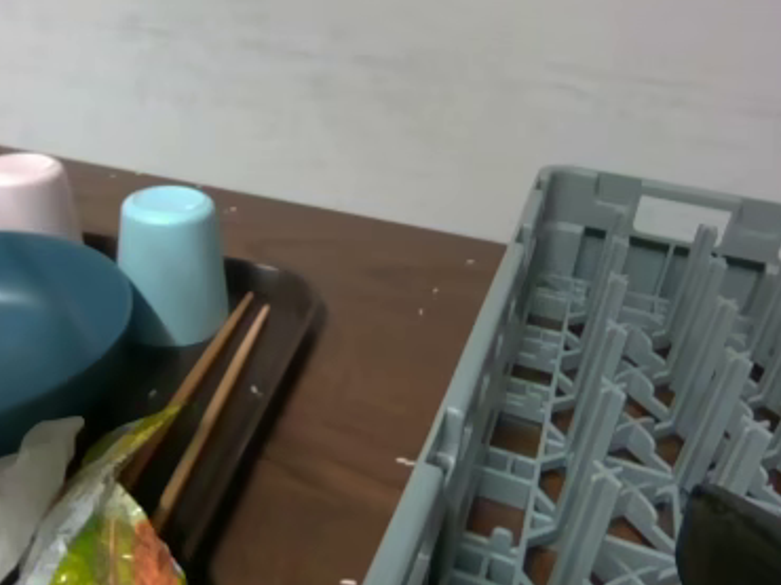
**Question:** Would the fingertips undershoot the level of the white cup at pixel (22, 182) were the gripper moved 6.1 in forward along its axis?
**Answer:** Yep.

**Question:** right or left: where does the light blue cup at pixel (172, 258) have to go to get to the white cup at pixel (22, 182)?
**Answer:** Left.

